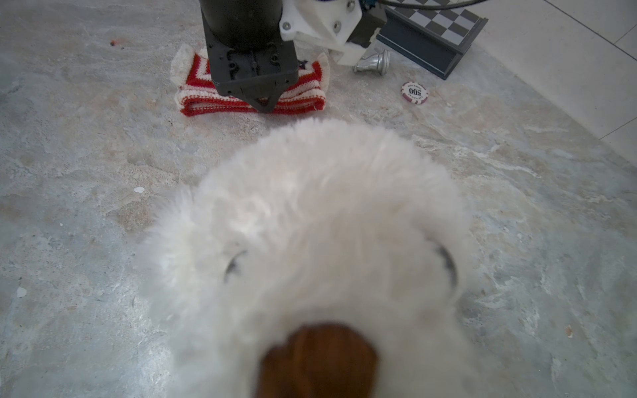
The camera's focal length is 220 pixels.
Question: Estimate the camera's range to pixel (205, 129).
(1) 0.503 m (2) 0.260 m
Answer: 2

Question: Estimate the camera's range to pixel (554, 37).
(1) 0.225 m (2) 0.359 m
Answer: 2

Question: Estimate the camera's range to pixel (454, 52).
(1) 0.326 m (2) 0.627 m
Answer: 1

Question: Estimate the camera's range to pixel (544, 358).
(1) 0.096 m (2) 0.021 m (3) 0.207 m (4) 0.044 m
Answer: 3

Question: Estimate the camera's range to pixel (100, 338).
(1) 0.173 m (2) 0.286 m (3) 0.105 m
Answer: 1

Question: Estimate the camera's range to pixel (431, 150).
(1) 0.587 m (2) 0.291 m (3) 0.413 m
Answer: 2

